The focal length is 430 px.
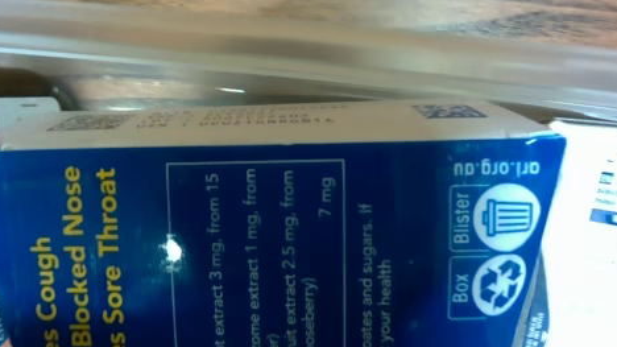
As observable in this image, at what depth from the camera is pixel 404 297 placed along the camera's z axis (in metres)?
0.06

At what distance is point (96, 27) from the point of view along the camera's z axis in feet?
0.49

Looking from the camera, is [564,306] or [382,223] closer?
[382,223]

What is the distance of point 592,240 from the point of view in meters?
0.15

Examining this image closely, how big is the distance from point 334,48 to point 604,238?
0.11 meters

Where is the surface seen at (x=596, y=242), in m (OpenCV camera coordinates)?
(0.096, 0.023, 0.153)

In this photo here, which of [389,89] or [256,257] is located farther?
[389,89]

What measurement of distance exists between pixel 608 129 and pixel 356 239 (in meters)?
0.13

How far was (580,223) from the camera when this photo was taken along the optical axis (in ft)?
0.50

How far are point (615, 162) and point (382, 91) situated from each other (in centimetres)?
7.7

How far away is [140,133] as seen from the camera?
58 millimetres

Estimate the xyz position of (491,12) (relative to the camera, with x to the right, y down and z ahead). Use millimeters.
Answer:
(58, -52, 143)

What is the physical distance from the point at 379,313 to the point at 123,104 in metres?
0.13

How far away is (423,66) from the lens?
14.6cm

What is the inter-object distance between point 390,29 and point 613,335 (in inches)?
5.17

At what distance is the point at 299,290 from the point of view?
5.7 cm

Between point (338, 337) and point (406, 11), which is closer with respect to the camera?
point (338, 337)

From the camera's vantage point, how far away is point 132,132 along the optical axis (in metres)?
0.06

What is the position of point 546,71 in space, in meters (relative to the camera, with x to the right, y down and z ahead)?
(0.076, -0.033, 0.145)

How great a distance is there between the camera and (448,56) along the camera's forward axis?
0.476 feet
